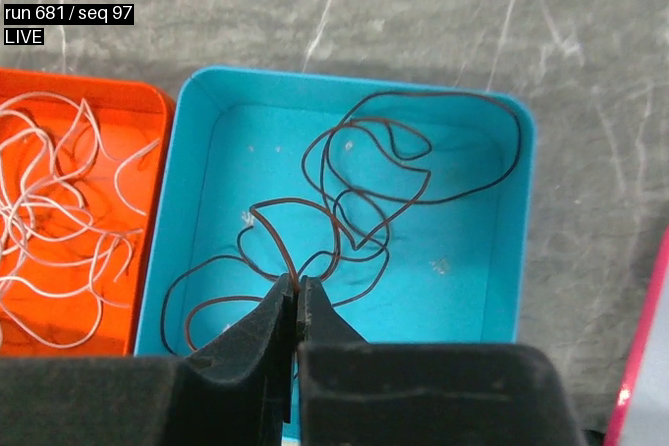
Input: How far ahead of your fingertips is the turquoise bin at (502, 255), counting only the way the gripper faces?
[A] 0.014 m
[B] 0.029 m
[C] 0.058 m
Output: C
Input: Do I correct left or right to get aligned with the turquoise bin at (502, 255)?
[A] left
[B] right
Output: B
